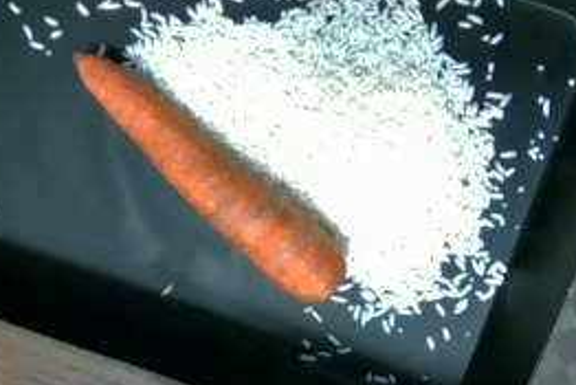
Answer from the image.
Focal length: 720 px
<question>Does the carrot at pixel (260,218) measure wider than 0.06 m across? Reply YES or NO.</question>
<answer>NO</answer>
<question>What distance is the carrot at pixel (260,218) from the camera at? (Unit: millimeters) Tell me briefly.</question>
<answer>The z-distance from the camera to the carrot at pixel (260,218) is 266 mm.</answer>
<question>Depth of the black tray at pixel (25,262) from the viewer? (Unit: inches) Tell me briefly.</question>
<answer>In this image, the depth of the black tray at pixel (25,262) is roughly 12.0 in.</answer>
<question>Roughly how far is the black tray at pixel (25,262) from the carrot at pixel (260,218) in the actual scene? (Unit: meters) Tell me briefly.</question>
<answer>The black tray at pixel (25,262) and the carrot at pixel (260,218) are 0.109 m apart.</answer>
